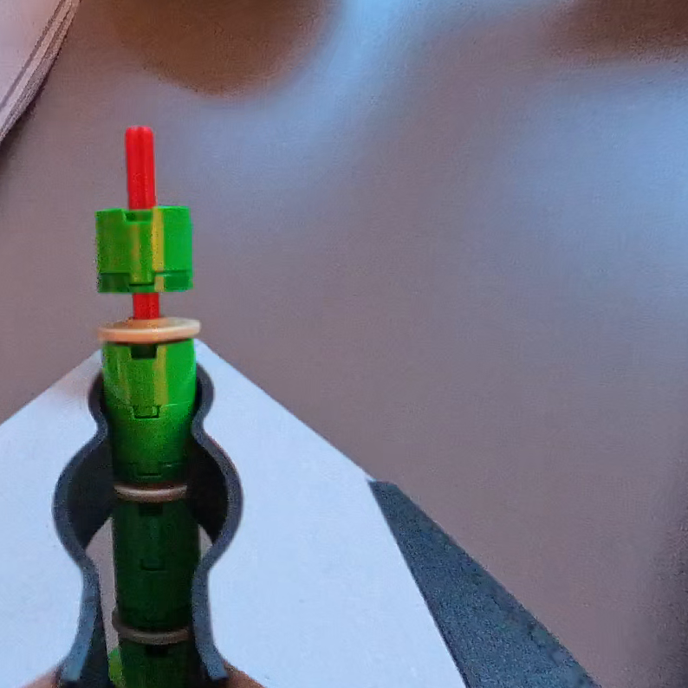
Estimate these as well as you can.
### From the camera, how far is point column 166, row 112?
Approximately 27.7 cm

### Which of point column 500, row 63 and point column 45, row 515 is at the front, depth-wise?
Point column 45, row 515

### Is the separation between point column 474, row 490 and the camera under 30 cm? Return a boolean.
True

